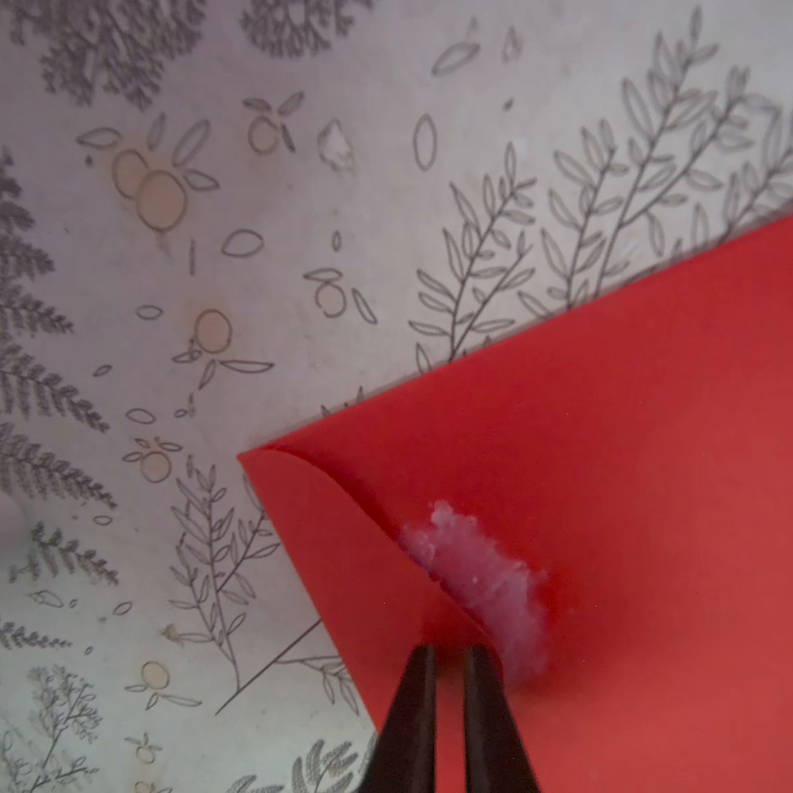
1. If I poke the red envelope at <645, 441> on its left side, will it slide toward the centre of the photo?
No.
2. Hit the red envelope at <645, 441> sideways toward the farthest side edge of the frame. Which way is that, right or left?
Left.
